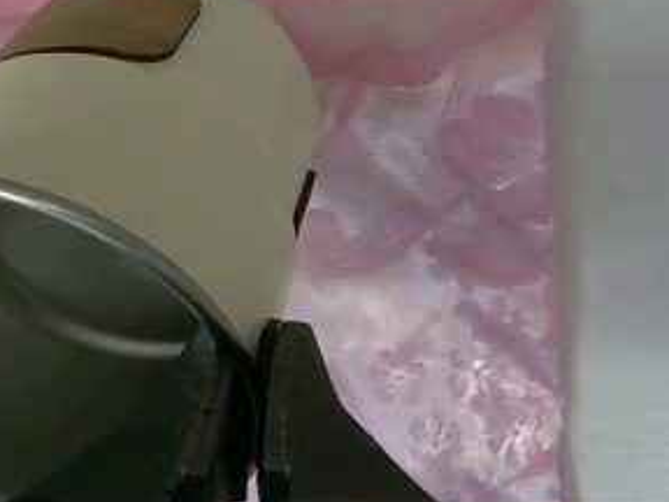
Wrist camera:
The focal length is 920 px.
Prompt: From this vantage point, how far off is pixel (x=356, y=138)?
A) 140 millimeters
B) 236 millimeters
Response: B)

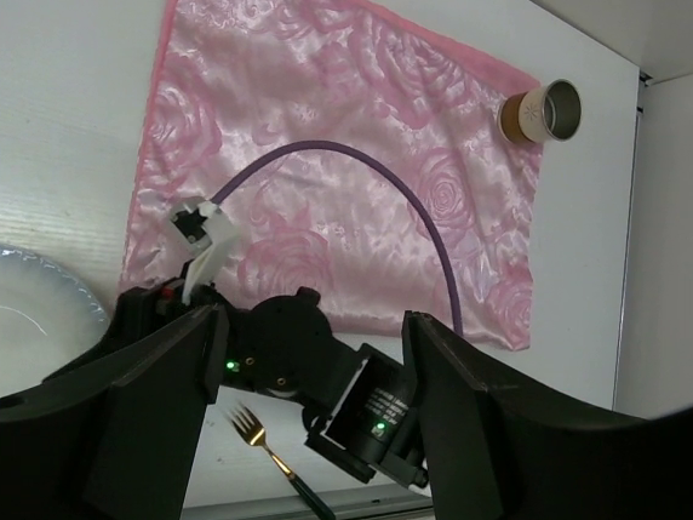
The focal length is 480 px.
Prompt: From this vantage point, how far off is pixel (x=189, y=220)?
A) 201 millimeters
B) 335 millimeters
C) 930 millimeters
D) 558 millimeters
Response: B)

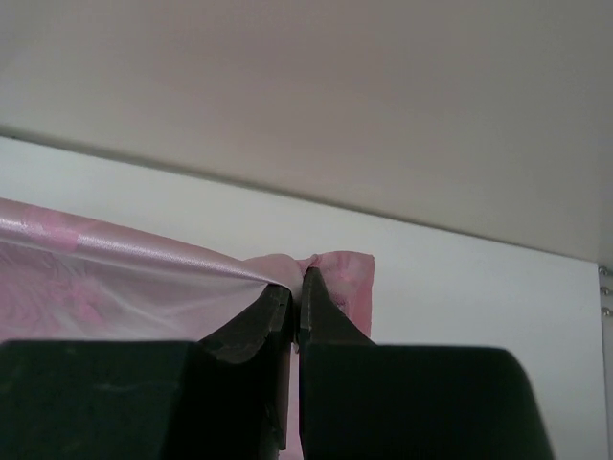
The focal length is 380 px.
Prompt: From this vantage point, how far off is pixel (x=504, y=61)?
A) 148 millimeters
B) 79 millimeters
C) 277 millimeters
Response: C)

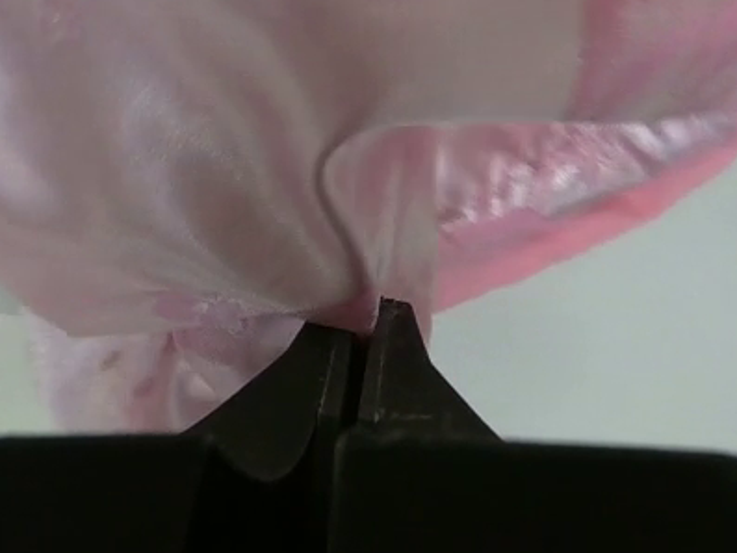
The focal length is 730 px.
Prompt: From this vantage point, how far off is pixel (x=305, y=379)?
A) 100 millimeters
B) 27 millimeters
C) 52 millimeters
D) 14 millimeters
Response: A)

